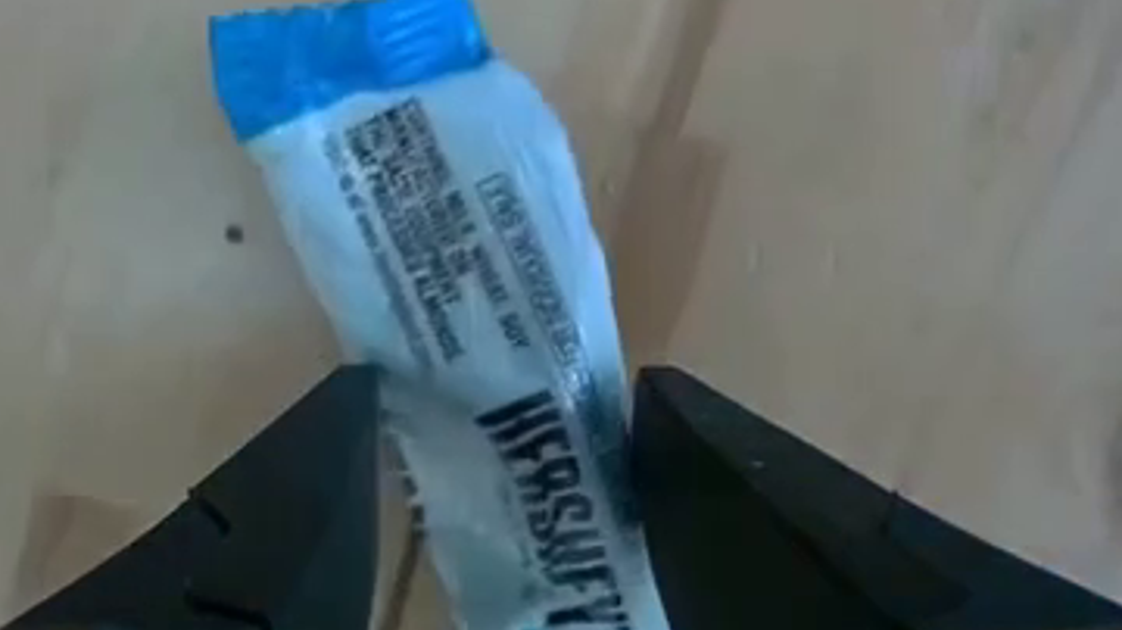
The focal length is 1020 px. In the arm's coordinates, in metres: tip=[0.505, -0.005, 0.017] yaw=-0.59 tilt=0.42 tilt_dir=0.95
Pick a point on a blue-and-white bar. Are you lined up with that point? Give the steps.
Blue-and-white bar: at (459, 450)
Where the gripper would land: (535, 425)
Gap right in the picture ≈ -0.008 m
Gap up in the picture ≈ -0.002 m
Picture right, in the arm's axes = (cos(yaw), sin(yaw)) = (cos(-0.59), sin(-0.59)) = (0.831, -0.556)
Picture up, in the arm's axes = (-sin(yaw), cos(yaw)) = (0.556, 0.831)
Move = gap right × picture right + gap up × picture up = -0.008 × (0.831, -0.556) + (-0.002) × (0.556, 0.831) = (-0.008, 0.003) m
New position = tip + move = (0.505, -0.005) + (-0.008, 0.003) = (0.497, -0.002) m
Distance to move = √((-0.008)² + 0.003²) = 0.009 m
Lined up (within 0.02 m)? 0.009 < 0.02, so yes
